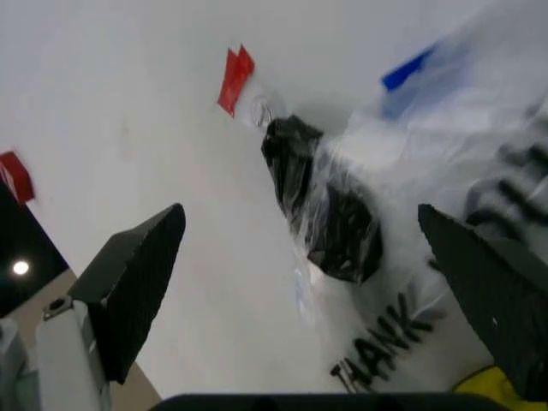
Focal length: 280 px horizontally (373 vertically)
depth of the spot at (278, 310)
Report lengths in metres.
around 0.377 m

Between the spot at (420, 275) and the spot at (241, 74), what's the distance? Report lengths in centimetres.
around 21.7 cm

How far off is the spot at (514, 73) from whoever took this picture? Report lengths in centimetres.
around 17.1 cm

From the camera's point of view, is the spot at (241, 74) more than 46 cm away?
no

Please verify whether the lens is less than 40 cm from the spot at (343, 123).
yes

